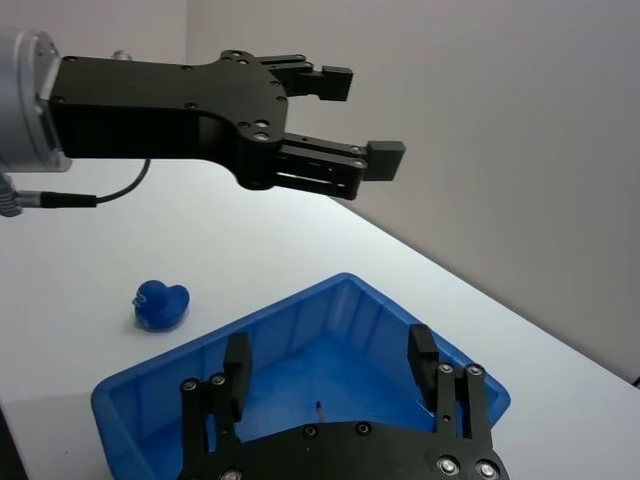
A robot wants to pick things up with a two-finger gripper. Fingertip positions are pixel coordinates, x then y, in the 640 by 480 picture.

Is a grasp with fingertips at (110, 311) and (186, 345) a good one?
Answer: No

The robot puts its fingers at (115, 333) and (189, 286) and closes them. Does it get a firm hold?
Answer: Yes

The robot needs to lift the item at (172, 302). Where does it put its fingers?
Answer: [[122, 300], [199, 328]]

